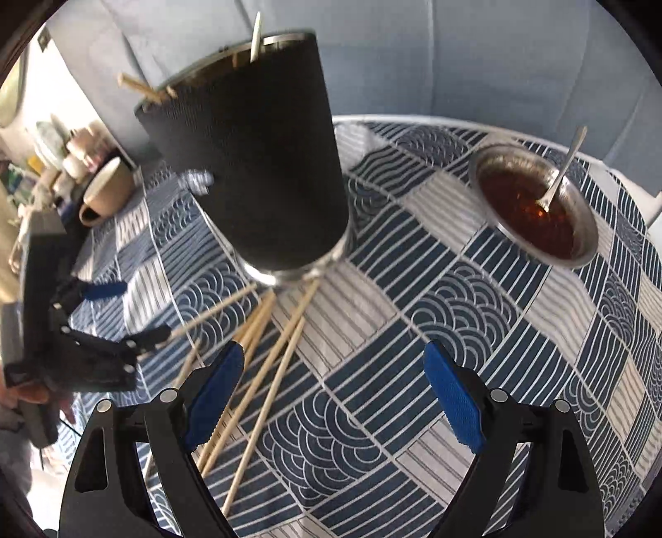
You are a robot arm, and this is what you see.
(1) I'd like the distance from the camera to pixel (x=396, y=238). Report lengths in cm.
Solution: That's 20.8 cm.
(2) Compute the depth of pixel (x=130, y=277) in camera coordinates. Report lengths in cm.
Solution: Looks like 24.5 cm.
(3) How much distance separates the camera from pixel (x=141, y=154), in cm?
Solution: It's roughly 37.2 cm from the lens.
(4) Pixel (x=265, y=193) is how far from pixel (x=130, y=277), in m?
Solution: Looks like 0.250 m.
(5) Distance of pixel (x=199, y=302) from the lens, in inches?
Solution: Somewhere near 8.3 in.
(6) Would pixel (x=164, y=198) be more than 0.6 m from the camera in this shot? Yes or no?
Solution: No
